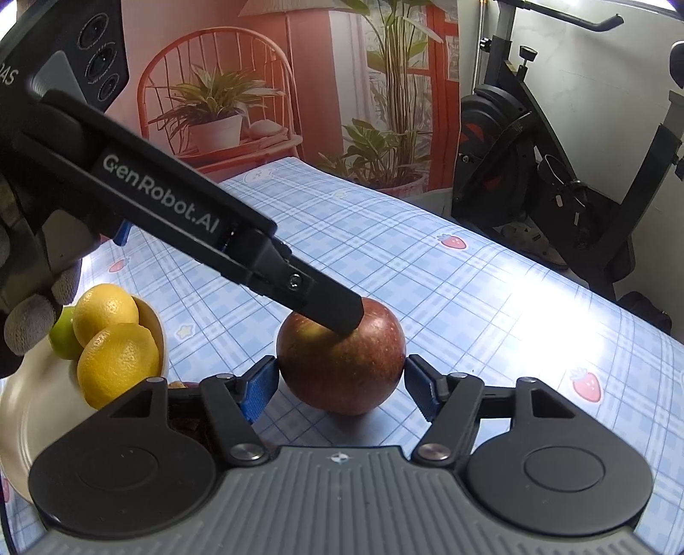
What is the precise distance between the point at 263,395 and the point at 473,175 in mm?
1063

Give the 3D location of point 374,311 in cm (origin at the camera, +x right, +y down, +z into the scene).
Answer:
(1.5, 1.3, 12.9)

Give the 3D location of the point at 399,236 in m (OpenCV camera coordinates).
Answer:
(0.059, -0.041, 0.299)

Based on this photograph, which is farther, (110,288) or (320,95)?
(320,95)

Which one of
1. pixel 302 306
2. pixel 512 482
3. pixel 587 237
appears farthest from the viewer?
pixel 587 237

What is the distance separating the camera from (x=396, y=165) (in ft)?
2.917

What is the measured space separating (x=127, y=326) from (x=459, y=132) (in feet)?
3.263

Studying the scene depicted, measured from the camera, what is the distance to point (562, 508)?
33 mm

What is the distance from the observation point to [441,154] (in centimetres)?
90.8

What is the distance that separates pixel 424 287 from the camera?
0.239 meters

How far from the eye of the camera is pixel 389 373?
12.1 centimetres

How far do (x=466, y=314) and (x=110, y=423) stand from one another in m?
0.214

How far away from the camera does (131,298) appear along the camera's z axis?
0.685 feet

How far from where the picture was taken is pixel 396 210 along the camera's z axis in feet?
1.118

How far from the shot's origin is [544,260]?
909mm

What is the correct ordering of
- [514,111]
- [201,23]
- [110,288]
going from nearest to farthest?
[110,288] → [201,23] → [514,111]

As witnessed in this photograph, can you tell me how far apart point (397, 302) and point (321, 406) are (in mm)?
120

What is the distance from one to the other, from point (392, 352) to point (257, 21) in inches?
31.21

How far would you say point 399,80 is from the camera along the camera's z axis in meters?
0.738

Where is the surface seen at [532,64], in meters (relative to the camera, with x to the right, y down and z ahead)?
(0.701, -0.778, 0.795)

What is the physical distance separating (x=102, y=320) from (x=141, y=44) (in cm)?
72.2

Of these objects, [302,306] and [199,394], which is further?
[302,306]

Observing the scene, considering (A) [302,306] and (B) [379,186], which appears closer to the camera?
(A) [302,306]
